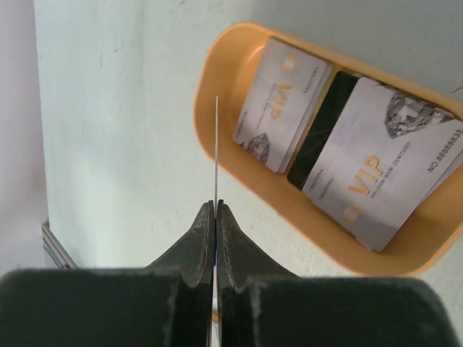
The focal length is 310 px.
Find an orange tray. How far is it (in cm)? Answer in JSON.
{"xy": [449, 210], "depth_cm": 16.2}
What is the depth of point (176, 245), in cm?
9.4
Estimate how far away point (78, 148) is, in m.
0.568
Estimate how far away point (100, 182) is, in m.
0.518
